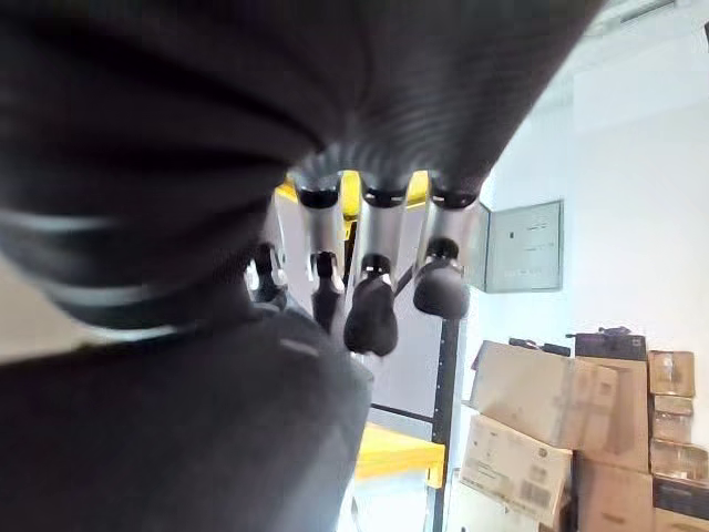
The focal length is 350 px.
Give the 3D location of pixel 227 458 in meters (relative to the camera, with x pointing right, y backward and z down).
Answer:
(-0.022, -0.069, 0.034)

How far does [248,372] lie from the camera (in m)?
0.079

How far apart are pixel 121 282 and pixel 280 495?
55 mm

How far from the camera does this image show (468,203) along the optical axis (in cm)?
12.1

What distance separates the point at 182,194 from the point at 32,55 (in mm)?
23

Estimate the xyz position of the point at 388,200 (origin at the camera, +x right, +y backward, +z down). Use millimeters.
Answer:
(17, -122, -29)

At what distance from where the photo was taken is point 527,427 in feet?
4.182

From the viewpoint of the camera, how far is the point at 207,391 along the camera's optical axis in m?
0.071

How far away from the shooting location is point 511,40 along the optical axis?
0.064 metres

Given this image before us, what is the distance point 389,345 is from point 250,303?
0.053 m

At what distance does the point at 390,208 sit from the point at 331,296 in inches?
1.60

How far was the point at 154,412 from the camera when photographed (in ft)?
0.206

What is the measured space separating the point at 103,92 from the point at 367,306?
0.089 meters

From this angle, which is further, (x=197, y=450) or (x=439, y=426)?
(x=439, y=426)

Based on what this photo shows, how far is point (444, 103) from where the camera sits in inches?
3.02

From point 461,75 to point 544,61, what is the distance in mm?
16

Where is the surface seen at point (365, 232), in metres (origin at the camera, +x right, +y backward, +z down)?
(0.010, -0.132, -0.019)

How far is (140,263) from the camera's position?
6.1 centimetres

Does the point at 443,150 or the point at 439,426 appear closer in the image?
the point at 443,150

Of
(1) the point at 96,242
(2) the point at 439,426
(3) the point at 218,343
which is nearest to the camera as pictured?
(1) the point at 96,242

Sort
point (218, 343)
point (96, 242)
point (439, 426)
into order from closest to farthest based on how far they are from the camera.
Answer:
point (96, 242) < point (218, 343) < point (439, 426)

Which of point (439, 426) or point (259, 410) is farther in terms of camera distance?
point (439, 426)

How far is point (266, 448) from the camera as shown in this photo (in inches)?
2.98
